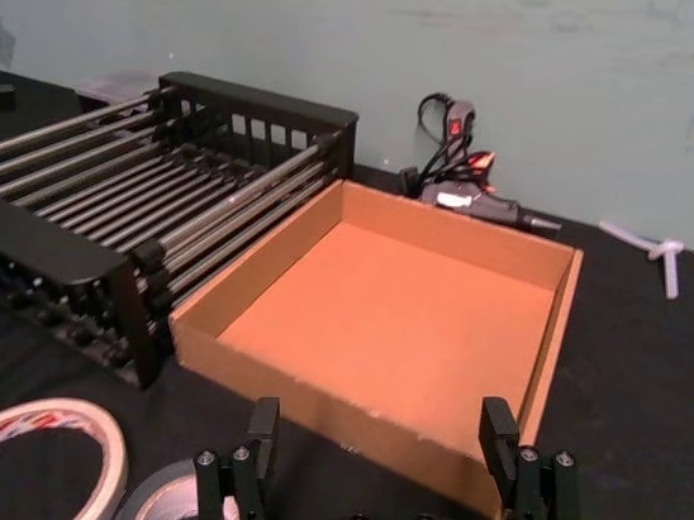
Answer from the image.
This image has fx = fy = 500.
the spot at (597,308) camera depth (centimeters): 35.9
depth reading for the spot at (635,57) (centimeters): 37.0
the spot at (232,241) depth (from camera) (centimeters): 33.2
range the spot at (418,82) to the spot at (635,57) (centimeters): 18.1
